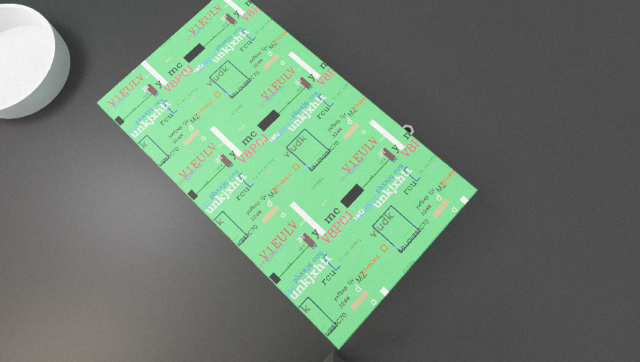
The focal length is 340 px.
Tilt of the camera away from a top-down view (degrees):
12
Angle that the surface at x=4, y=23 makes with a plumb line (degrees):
12
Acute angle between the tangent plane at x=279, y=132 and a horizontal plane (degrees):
0
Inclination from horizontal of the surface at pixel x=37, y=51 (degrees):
0
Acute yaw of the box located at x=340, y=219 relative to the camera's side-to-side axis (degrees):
43
